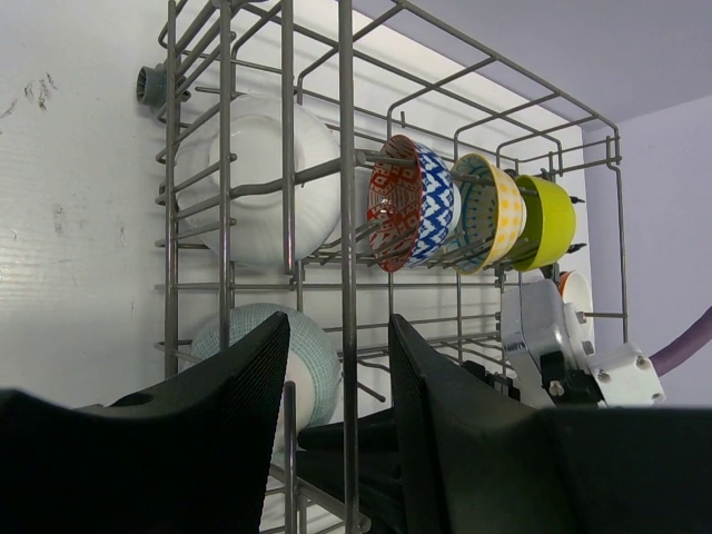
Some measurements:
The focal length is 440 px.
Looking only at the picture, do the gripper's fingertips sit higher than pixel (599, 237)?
no
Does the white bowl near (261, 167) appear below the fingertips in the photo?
no
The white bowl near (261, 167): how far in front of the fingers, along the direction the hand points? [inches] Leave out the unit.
4.9
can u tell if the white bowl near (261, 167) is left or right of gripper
left
